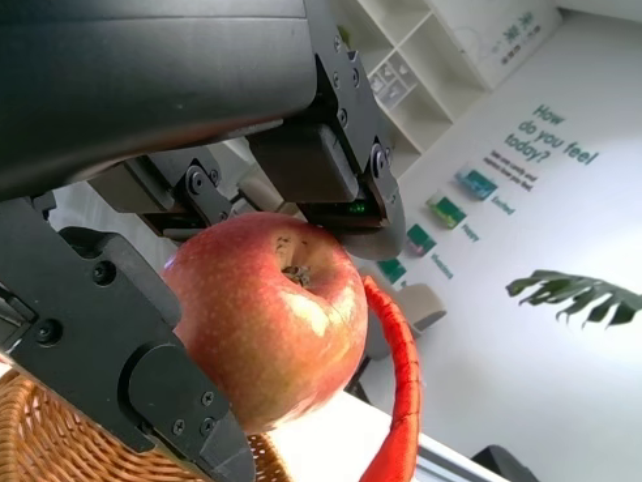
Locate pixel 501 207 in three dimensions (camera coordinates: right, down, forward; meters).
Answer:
(1.129, -0.212, 3.259)

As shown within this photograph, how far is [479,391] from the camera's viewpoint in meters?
2.773

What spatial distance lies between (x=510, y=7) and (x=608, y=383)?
8.414ft

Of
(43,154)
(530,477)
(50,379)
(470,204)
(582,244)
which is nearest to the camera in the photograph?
(43,154)

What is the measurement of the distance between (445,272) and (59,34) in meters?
3.343

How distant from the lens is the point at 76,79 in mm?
62

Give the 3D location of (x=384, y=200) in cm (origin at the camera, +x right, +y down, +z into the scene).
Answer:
(1.8, -1.2, 15.1)

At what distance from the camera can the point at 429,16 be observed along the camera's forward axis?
3.502 meters

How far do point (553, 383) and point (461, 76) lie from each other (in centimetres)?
234.3

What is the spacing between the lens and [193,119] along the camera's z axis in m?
0.078

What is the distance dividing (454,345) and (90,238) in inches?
121.32

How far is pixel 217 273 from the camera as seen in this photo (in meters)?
0.138

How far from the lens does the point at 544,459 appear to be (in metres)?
2.418

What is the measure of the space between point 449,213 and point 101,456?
337.6 cm

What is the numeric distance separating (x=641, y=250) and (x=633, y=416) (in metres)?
0.825

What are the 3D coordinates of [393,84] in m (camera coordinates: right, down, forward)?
(0.523, -1.135, 3.763)

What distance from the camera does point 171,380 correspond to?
101 mm

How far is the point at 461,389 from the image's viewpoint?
284.2 cm

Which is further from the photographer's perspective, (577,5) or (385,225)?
(577,5)

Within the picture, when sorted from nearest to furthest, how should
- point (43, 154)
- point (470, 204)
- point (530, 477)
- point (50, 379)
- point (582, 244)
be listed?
point (43, 154), point (50, 379), point (530, 477), point (582, 244), point (470, 204)

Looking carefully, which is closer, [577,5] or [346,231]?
[346,231]

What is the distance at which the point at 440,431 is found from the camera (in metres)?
2.806

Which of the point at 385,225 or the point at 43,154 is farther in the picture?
the point at 385,225
